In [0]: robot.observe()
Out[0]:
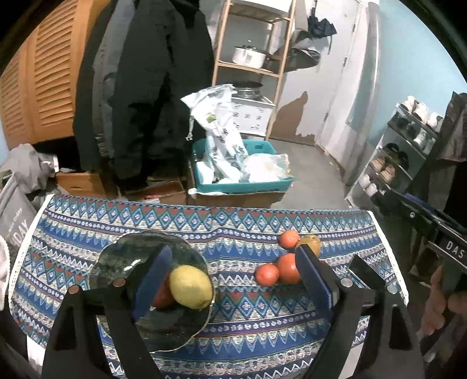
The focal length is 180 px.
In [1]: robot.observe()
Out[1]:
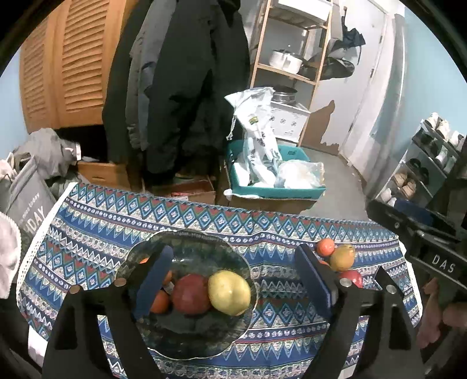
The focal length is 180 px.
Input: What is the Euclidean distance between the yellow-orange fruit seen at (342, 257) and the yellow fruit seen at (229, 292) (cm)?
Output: 26.5
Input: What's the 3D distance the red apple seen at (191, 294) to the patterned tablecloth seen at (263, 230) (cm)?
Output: 20.7
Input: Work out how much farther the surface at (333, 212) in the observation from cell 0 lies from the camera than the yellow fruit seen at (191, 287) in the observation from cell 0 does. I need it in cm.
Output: 26.7
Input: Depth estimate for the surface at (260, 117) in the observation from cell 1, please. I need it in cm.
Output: 59.0
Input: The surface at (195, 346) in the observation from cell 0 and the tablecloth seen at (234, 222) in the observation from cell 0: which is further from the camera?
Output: tablecloth seen at (234, 222) in the observation from cell 0
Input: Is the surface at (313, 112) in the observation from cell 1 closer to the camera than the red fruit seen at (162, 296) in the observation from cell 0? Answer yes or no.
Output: no
